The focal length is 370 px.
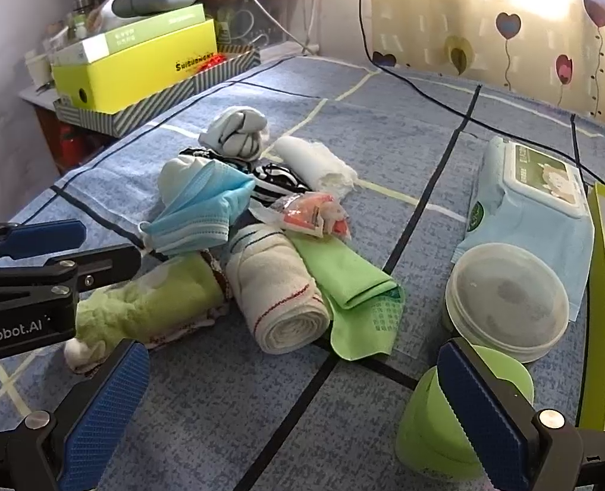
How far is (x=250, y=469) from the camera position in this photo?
0.16 meters

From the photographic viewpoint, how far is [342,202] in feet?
1.01

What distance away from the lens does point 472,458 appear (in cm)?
11.4

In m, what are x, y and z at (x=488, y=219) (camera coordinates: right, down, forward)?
(0.119, -0.016, 0.213)

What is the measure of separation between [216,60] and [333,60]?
21.3cm

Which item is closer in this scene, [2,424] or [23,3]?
[2,424]

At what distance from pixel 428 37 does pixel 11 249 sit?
644 millimetres

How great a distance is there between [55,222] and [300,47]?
0.70m

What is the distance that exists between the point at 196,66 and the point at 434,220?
518 millimetres

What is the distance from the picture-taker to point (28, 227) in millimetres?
167

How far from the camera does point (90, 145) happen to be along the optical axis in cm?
92.3

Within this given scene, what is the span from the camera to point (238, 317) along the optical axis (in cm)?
22.8

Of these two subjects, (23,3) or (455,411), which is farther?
(23,3)

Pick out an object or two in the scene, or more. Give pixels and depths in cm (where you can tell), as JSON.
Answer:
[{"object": "small pink packet", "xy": [313, 214], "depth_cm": 23.4}, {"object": "folded green cloth", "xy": [352, 292], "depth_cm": 21.8}, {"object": "green lidded bottle", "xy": [441, 422], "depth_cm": 12.1}, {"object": "round clear jar", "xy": [507, 301]}, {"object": "rolled white towel", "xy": [278, 298], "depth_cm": 18.7}]

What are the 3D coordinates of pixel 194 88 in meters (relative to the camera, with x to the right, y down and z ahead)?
(-0.167, -0.243, 0.513)

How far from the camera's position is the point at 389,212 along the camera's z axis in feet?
0.98

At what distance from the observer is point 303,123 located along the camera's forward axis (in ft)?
1.37

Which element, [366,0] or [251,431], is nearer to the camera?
[251,431]
